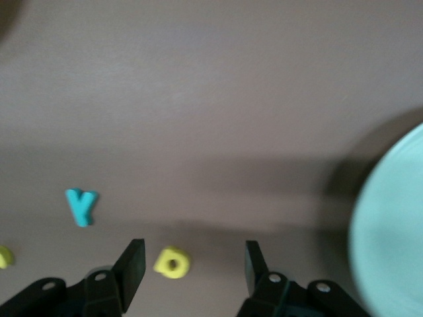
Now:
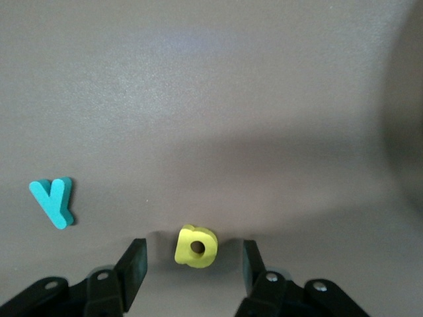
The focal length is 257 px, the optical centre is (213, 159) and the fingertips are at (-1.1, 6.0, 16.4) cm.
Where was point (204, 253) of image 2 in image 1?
[178, 268]
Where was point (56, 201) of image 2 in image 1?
[83, 206]
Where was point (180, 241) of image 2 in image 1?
[163, 257]
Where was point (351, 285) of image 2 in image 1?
out of view
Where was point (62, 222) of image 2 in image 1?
[83, 222]
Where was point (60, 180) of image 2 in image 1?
[90, 193]
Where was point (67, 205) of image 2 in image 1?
[90, 210]
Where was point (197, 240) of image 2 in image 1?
[175, 259]
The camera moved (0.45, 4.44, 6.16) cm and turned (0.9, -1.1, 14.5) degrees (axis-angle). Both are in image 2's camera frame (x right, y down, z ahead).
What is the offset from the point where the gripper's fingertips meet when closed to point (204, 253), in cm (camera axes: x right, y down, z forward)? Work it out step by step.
Match in image 1: (178, 268)
Lens distortion: small, but the point shifts too little to triangulate reliably
Depth ≈ 15.9 cm
Right of the camera = (x - centre x) · depth / focal length = (204 - 213) · 15.9 / 257 = -0.6 cm
Down from the camera = (y - centre y) · depth / focal length = (253 - 159) · 15.9 / 257 = 5.8 cm
From the fingertips = (right, down, depth) - fingertips = (-0.6, 5.8, 15.9) - (-1.1, 6.0, 16.4) = (0.5, -0.2, -0.5) cm
Between the fingers? yes
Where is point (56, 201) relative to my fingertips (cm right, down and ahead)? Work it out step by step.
Match in image 1: (83, 206)
Lens distortion: small
Without the rotation = (83, 206) rotated by (-0.9, 1.1, -14.5) degrees = (105, 240)
Disparity in x = 105 - 56 = 49 px
Pixels from centre = 105 - 213 = -108 px
Depth = (focal length · move right - pixels from centre · move ahead) / disparity = (257 · 0.45 - (-108) · 6.16) / 49 = (115.65 - (-665.28)) / 49 = 780.93 / 49 = 15.9 cm
Right of the camera = (x - centre x) · depth / focal length = (56 - 213) · 15.9 / 257 = -9.7 cm
Down from the camera = (y - centre y) · depth / focal length = (201 - 159) · 15.9 / 257 = 2.6 cm
From the fingertips = (right, down, depth) - fingertips = (-9.7, 2.6, 15.9) - (-1.1, 6.0, 16.4) = (-8.6, -3.4, -0.5) cm
Between the fingers? no
